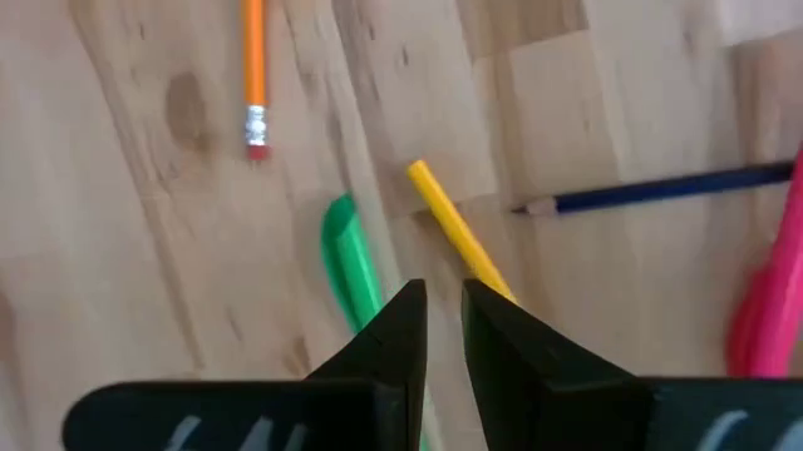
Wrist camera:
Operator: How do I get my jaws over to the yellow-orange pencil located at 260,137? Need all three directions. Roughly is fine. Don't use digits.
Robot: Left seven centimetres / up three centimetres / forward six centimetres
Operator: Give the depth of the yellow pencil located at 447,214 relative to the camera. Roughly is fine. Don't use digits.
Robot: Fifteen centimetres
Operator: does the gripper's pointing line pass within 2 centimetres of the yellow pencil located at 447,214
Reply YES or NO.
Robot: YES
